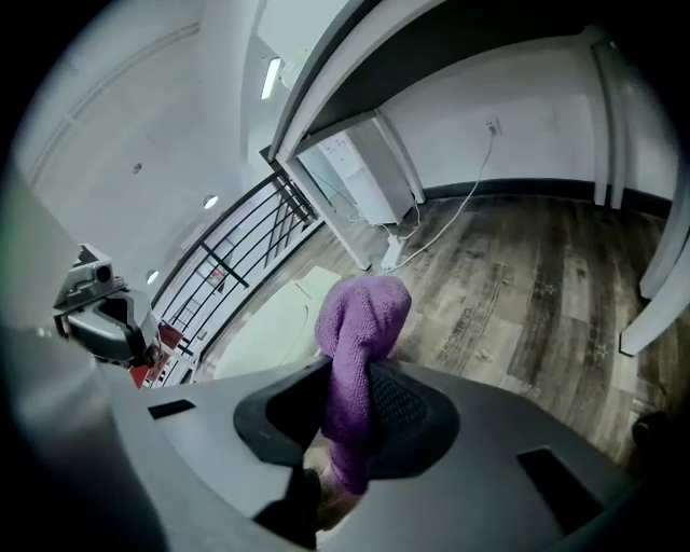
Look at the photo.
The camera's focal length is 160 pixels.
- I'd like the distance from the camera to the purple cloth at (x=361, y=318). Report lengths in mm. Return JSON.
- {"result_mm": 102}
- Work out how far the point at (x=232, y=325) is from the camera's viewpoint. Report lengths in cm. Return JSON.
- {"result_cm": 178.0}
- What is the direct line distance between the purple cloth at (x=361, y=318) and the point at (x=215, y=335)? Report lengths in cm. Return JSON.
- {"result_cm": 267.7}
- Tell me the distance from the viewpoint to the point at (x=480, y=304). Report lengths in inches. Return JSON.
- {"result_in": 17.2}
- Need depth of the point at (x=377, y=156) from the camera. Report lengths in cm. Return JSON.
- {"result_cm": 88.2}
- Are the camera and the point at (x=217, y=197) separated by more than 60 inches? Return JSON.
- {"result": true}
